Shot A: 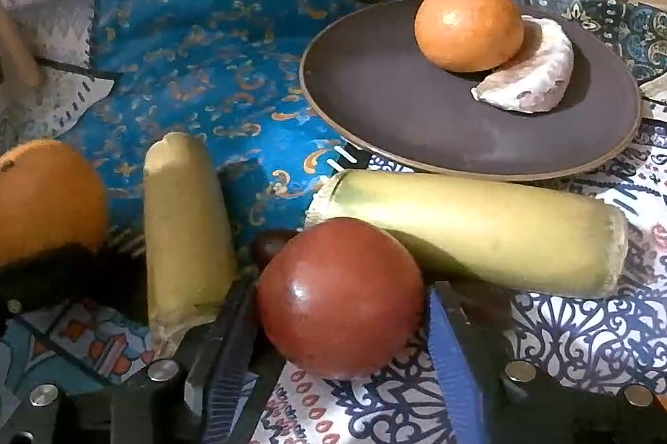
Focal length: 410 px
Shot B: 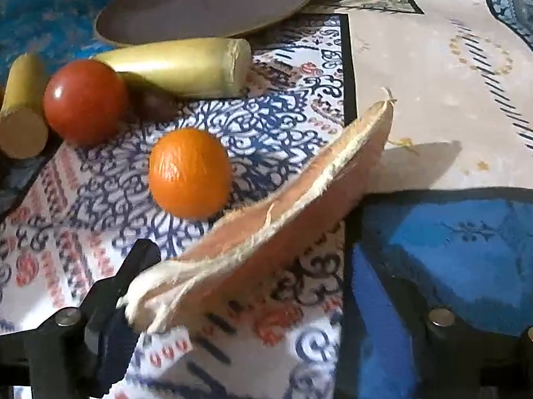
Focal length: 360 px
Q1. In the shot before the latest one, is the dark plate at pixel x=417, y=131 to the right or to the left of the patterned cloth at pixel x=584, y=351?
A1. left

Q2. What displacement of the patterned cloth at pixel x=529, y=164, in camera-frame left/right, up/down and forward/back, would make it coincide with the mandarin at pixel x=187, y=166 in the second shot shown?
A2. left by 15.7 centimetres; down by 0.0 centimetres; back by 0.4 centimetres

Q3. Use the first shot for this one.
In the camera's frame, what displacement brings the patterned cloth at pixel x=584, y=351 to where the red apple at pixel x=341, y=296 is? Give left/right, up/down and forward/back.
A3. left by 8.1 centimetres; up by 2.7 centimetres; back by 1.1 centimetres

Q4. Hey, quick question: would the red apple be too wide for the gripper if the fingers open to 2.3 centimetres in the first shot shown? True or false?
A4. true

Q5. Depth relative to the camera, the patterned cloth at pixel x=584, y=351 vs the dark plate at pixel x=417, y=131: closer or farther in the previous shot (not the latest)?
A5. closer

